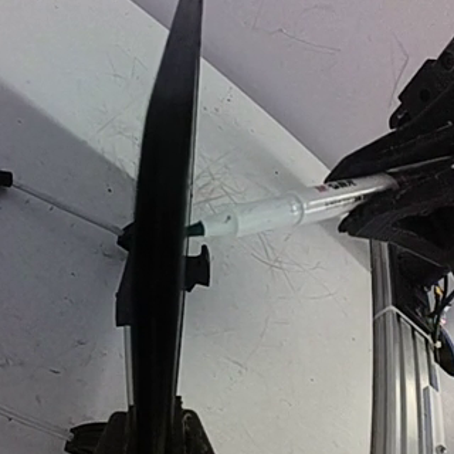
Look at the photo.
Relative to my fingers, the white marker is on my right.
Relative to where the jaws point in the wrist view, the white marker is 2.6 cm up.
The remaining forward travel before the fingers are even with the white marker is 5.4 cm.
